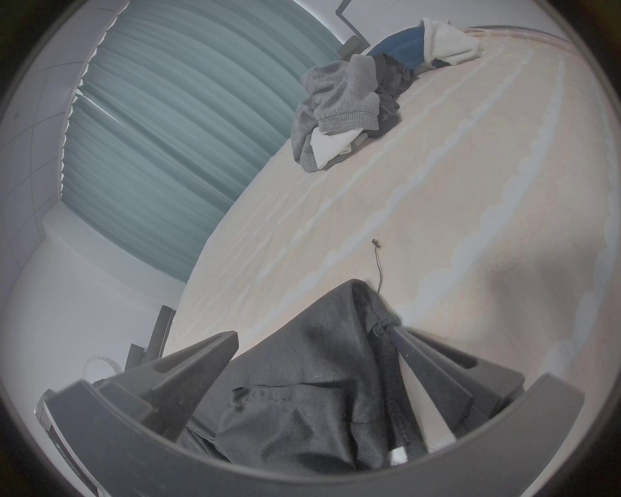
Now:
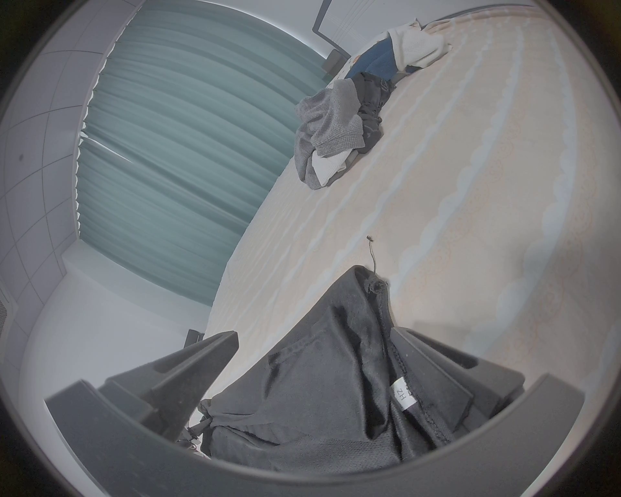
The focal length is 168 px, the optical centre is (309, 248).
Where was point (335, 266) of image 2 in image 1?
[324, 271]
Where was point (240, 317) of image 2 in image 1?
[209, 305]
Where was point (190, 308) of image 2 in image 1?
[166, 284]
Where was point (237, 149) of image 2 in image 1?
[233, 122]
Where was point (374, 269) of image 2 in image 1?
[378, 287]
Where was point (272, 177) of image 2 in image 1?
[266, 156]
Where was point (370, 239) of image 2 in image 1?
[376, 244]
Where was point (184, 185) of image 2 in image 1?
[172, 154]
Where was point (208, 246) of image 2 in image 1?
[189, 221]
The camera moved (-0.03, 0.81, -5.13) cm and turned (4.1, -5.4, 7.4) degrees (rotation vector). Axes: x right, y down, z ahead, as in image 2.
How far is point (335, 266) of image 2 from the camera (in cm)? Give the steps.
Match in image 1: (324, 271)
Lens distortion: small
Without the rotation = (324, 271) rotated by (-4.1, 5.4, -7.4) degrees = (344, 281)
Parallax in y = 281 - 266 = 15 px
Pixels from centre = 281 - 248 = 33 px
Depth = (focal length × move down - pixels from centre × move ahead) / parallax = (168 × 0.81 - 33 × (-5.13)) / 15 = (136.08 - (-169.29)) / 15 = 305.37 / 15 = 20.4 cm
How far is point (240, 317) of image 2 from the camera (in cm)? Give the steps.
Match in image 1: (209, 305)
Lens distortion: too large to triangulate
Estimated depth ≈ 42.9 cm
